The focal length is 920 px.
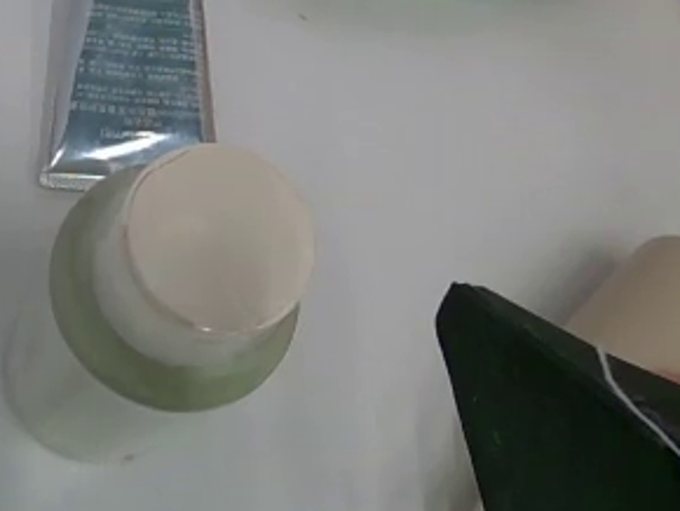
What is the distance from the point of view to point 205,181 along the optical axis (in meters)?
0.21

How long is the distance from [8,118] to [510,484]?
28.7cm

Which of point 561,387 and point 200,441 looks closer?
point 561,387

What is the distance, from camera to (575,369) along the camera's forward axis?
11.4 cm

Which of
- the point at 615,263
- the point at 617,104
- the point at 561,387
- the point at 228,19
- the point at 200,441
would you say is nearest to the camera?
the point at 561,387

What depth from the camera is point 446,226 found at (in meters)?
0.43

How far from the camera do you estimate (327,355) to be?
383 mm

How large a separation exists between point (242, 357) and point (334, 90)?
229 mm

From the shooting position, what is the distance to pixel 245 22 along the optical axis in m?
0.42

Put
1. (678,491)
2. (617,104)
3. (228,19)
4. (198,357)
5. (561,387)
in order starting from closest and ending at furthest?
(678,491), (561,387), (198,357), (228,19), (617,104)

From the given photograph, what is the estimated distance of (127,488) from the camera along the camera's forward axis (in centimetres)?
33.2

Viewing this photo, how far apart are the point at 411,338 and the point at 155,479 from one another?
12.6cm

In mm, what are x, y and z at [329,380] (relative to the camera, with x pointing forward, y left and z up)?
(379, 5, -51)

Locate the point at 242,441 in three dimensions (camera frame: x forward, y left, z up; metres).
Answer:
(0.356, 0.038, -0.072)

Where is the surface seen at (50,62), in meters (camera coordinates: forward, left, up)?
(0.369, 0.122, 0.081)

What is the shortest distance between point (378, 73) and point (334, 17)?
0.04 meters

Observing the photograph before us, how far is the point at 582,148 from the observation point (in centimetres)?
47.9

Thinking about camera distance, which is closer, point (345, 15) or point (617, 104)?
point (345, 15)

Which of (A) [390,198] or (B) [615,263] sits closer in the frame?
(A) [390,198]

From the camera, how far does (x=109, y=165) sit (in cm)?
35.9

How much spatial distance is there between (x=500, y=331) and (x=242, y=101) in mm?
290

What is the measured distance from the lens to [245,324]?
0.674ft

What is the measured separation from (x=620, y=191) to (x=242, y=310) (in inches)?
12.57
